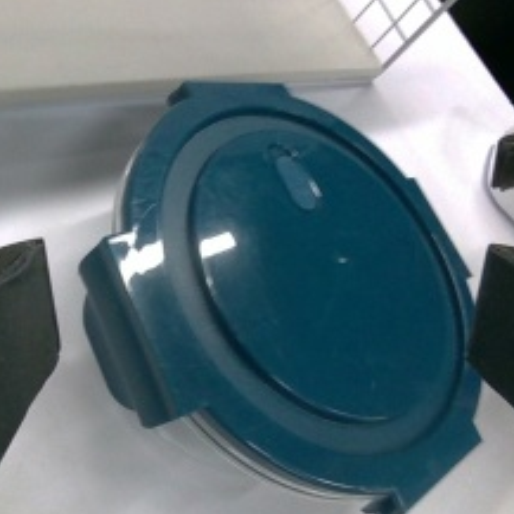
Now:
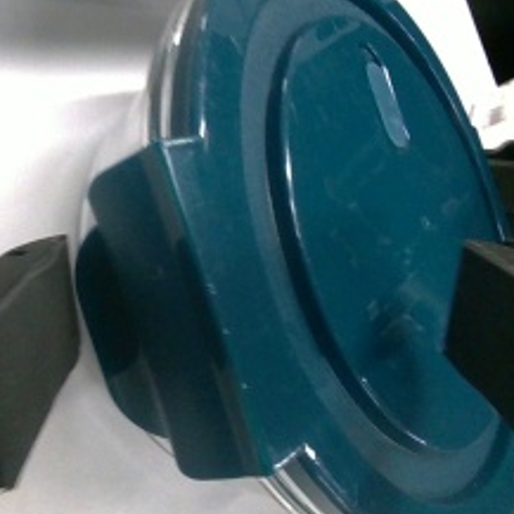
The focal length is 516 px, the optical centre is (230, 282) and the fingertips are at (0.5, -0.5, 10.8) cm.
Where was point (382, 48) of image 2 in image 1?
[296, 141]
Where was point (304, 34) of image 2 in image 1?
[220, 149]
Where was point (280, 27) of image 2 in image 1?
[201, 150]
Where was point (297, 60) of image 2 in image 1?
[212, 168]
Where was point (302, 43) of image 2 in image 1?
[217, 156]
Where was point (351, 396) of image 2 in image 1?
[274, 390]
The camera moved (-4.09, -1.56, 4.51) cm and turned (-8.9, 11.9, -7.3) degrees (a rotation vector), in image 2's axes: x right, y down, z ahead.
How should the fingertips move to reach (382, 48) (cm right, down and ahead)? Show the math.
In image 1: (296, 141)
Lens distortion: small
Corrected for the turn = (296, 141) rotated by (8.9, -11.9, 7.3) degrees = (213, 55)
Shift in x = 213 - 382 = -169 px
Pixels from centre = 213 - 230 = -17 px
Depth = (focal length * move right - pixels from centre * move ahead) / shift = (516 * (-4.09) - (-17) * 4.51) / (-169) = (-2110.44 - (-76.67)) / (-169) = -2033.77 / (-169) = 12.0 cm
Right of the camera = (x - centre x) * depth / focal length = (382 - 230) * 12.0 / 516 = 3.5 cm
Down from the camera = (y - centre y) * depth / focal length = (48 - 282) * 12.0 / 516 = -5.4 cm
From the fingertips = (right, down, depth) - fingertips = (3.5, -5.4, 12.0) - (0.5, -0.5, 10.8) = (3.0, -4.9, 1.2) cm
Would the fingertips close on that exact spot? no
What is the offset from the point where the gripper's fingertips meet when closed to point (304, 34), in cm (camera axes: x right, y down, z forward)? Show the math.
In image 1: (220, 149)
Lens distortion: small
Corrected for the turn = (220, 149) rotated by (8.9, -11.9, 7.3) degrees = (131, 47)
Shift in x = 131 - 304 = -173 px
Pixels from centre = 131 - 230 = -99 px
Depth = (focal length * move right - pixels from centre * move ahead) / shift = (516 * (-4.09) - (-99) * 4.51) / (-173) = (-2110.44 - (-446.49)) / (-173) = -1663.95 / (-173) = 9.6 cm
Right of the camera = (x - centre x) * depth / focal length = (304 - 230) * 9.6 / 516 = 1.4 cm
Down from the camera = (y - centre y) * depth / focal length = (34 - 282) * 9.6 / 516 = -4.6 cm
From the fingertips = (right, down, depth) - fingertips = (1.4, -4.6, 9.6) - (0.5, -0.5, 10.8) = (0.9, -4.1, -1.2) cm
Would the fingertips close on that exact spot? no
